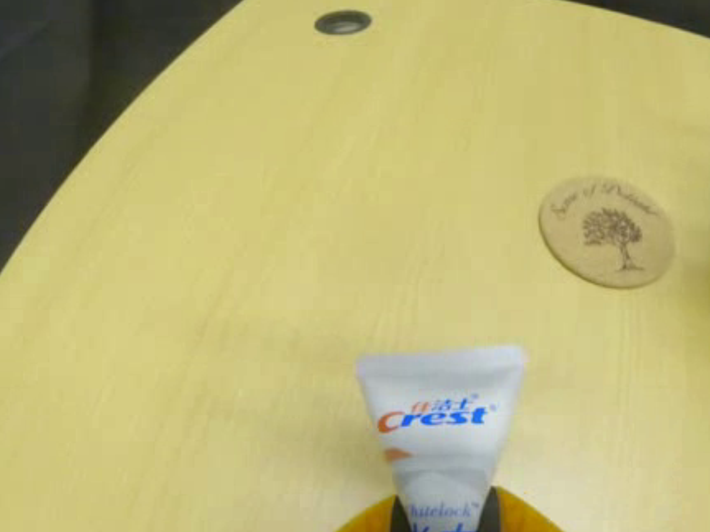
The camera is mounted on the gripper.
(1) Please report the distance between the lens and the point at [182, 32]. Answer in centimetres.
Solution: 89.8
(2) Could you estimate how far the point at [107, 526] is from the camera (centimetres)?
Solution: 21.2
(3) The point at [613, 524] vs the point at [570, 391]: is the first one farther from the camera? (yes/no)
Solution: no
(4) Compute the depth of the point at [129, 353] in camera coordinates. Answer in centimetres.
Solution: 27.2
